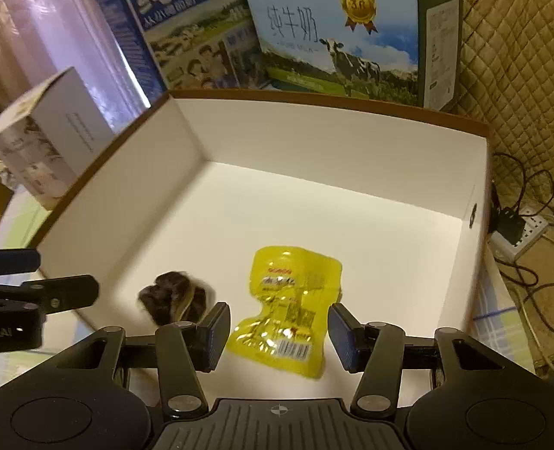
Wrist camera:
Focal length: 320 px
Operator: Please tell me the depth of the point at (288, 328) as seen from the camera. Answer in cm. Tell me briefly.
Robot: Depth: 25.1 cm.
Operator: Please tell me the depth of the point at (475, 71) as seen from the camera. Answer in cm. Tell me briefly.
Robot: Depth: 42.3 cm.
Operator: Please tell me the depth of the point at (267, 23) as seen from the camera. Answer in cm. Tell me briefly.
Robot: Depth: 40.4 cm.
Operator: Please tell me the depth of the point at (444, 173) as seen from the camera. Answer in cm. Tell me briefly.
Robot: Depth: 25.1 cm.
